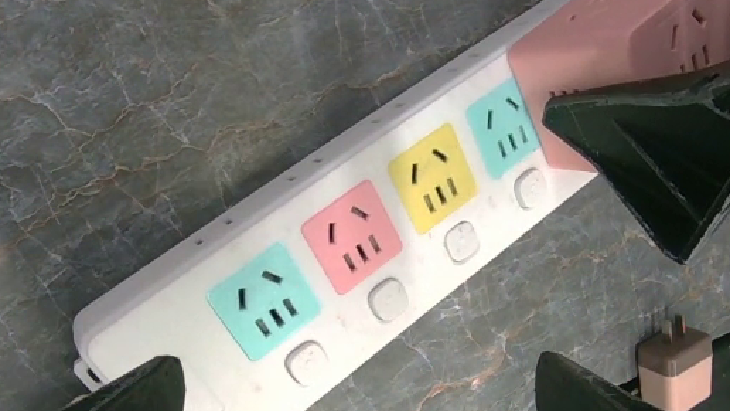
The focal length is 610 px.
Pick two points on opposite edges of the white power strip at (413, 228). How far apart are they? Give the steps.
True size: about 8.0 cm
Edges: (347, 131), (454, 288)
Size in pixels = sqrt((454 - 347)^2 + (288 - 131)^2) = 190 px
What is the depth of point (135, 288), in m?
0.207
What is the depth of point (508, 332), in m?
0.328
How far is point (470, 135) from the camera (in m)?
0.250
